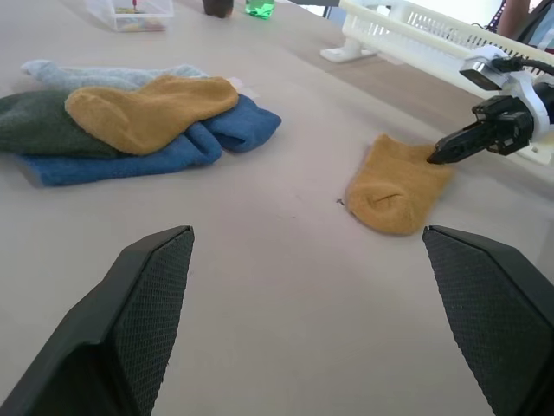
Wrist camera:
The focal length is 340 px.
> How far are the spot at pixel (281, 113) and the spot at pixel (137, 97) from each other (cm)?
Looks like 16.6 cm.
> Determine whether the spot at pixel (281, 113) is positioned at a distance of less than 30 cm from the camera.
No
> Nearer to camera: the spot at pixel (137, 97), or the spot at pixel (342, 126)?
The spot at pixel (137, 97), I think.
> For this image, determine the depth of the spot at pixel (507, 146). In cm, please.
That's 34.9 cm.
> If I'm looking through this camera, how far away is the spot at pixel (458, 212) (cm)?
32.1 cm or so.
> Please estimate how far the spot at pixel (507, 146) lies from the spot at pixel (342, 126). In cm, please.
17.5 cm
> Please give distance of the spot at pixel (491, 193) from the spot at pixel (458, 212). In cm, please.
Estimated: 7.6 cm.
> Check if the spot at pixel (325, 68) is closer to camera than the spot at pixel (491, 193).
No
